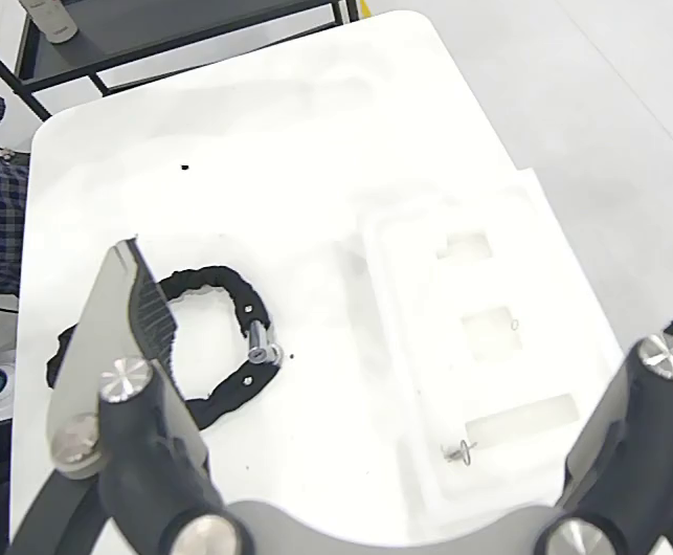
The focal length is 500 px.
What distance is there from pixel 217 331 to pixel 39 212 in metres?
0.310

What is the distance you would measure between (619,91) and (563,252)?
1080mm

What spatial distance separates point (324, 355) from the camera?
1.717ft

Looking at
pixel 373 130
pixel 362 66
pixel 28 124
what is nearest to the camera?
pixel 373 130

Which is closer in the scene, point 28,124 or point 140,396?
point 140,396

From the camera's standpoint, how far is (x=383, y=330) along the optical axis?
0.520 m

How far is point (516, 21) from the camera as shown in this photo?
1.426 meters

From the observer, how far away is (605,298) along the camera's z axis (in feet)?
3.406

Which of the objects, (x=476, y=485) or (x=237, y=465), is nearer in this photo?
(x=476, y=485)

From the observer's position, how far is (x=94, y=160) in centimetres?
70.0

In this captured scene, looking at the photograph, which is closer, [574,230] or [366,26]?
[366,26]

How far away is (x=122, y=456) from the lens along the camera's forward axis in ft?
0.272

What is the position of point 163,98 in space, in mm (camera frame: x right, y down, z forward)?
(-251, -256, 727)

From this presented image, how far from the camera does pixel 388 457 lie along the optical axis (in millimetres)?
472

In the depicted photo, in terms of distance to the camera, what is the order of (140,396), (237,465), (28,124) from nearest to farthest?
(140,396) < (237,465) < (28,124)

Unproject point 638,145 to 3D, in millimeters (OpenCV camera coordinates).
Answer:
(778, -339, 1167)

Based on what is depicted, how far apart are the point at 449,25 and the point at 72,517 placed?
166.4cm

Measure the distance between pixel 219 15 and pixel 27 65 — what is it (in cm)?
43.8

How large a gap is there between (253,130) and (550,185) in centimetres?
81.8

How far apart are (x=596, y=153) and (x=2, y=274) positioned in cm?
125.9

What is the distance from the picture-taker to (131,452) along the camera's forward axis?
8.3 centimetres

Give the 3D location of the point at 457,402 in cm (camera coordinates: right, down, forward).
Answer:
(10.4, 10.9, 44.3)

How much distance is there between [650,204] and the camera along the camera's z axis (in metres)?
1.099
